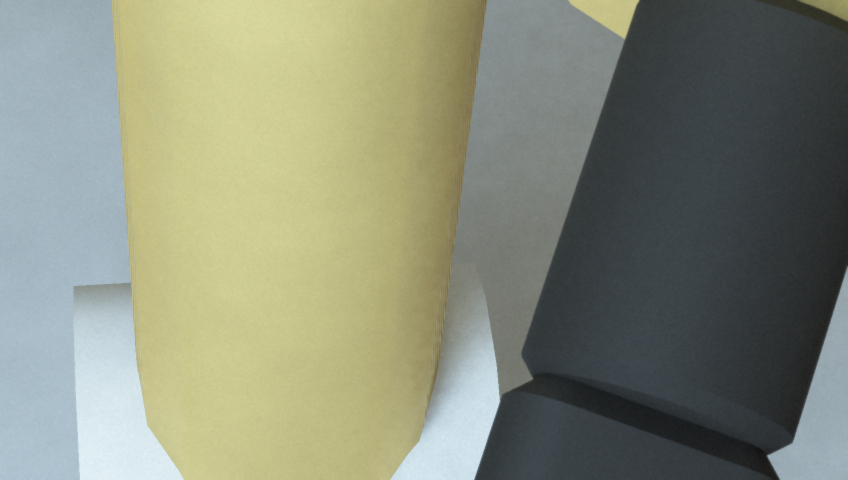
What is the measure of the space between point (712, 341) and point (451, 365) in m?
0.319

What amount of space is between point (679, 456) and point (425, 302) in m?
0.233

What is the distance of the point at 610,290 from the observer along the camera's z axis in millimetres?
424

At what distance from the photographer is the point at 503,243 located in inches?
39.16

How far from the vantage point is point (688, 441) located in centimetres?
42.9

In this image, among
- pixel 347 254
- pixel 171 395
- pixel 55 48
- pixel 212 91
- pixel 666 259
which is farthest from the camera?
pixel 55 48

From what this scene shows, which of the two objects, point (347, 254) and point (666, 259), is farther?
point (347, 254)

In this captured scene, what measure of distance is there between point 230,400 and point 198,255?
2.55 inches

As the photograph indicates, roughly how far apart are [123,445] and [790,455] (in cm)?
30.1

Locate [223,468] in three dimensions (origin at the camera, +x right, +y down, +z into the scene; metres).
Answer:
(-0.052, 0.060, 0.702)

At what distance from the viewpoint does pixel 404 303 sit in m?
0.642

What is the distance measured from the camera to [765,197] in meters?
0.424

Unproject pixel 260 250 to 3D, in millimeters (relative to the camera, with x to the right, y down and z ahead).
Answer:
(-36, 2, 600)

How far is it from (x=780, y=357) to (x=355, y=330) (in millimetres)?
226

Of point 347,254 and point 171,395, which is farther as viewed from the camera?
point 171,395

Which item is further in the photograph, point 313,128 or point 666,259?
point 313,128

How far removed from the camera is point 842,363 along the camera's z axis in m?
0.965

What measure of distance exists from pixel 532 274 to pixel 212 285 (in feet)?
1.229

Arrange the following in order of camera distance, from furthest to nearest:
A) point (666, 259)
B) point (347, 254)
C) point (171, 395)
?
point (171, 395), point (347, 254), point (666, 259)

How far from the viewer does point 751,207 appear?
16.66 inches

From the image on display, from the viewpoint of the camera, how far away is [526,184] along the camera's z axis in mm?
1014

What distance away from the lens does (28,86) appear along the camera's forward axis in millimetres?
1036

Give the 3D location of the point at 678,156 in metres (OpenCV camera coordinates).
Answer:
(0.040, -0.013, 0.426)
